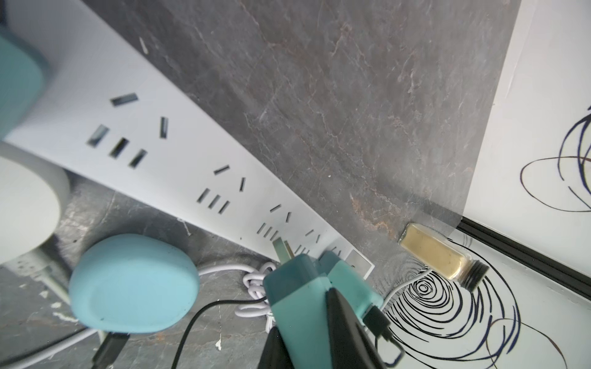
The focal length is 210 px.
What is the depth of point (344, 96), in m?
0.145
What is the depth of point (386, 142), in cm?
20.2
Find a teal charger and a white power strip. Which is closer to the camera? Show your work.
Teal charger: pixel (134, 281), depth ≈ 10.5 cm
White power strip: pixel (114, 123), depth ≈ 7.8 cm
Compare the depths: 7.8 < 10.5
Answer: white power strip
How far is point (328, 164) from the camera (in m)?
0.181
